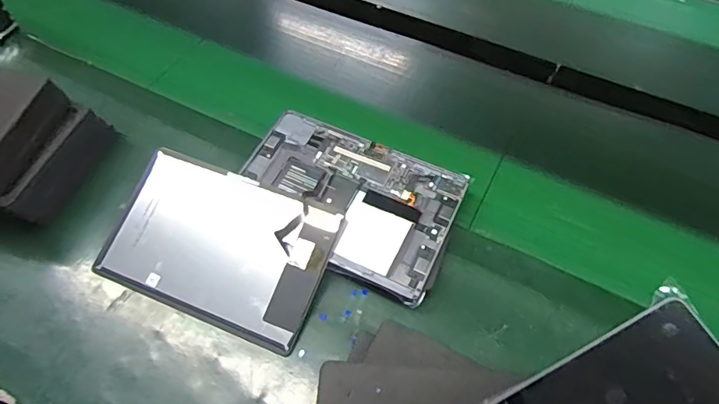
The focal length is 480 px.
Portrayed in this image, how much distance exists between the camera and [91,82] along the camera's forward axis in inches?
30.26

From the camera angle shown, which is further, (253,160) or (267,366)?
(253,160)

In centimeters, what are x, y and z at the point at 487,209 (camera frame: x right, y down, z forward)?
(15.7, 0.9, 58.6)

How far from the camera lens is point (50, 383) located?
48.3 cm

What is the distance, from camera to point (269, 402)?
46.8cm

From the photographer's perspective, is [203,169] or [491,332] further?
[203,169]

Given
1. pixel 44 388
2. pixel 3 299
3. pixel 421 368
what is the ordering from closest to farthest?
1. pixel 421 368
2. pixel 44 388
3. pixel 3 299

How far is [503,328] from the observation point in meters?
0.504

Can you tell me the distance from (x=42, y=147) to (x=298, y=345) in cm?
37.8

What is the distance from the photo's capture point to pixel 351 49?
2.488 feet

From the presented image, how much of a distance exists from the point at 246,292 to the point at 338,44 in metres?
0.444

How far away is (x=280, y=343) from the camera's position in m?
0.491

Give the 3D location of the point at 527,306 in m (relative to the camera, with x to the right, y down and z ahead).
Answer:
(0.182, 0.113, 0.517)

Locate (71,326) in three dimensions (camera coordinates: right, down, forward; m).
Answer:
(-0.310, 0.134, 0.512)

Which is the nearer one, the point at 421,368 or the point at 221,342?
the point at 421,368

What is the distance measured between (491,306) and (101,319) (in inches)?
16.66

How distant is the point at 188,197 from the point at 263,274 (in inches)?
5.27

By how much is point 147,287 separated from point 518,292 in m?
0.410

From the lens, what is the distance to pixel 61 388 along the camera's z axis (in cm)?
48.0

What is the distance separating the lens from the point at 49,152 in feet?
1.838

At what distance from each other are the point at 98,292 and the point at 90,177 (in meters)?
0.151

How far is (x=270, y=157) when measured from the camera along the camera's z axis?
23.29 inches

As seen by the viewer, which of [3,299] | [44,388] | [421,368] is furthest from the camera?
[3,299]
